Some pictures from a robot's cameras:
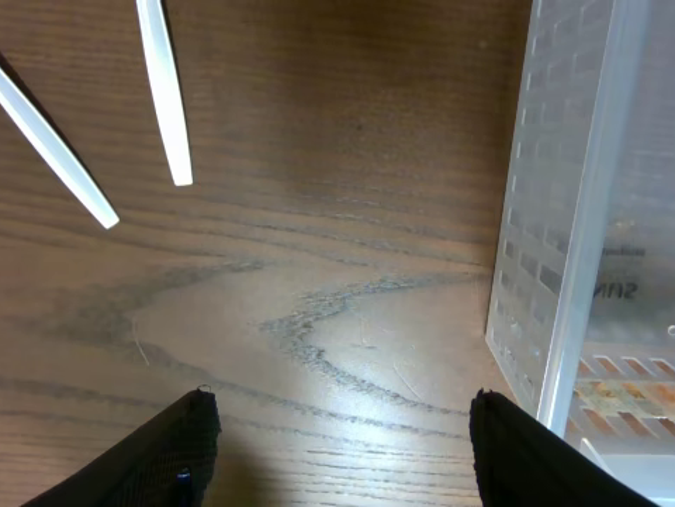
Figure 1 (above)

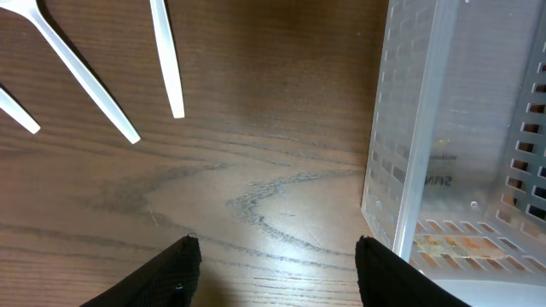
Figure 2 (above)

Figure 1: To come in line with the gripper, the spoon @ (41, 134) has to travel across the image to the right.
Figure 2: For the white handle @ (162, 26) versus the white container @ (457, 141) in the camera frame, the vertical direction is up.
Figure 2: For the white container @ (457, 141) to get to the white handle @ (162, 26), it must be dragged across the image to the left.
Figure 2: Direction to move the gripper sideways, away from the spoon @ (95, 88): right.
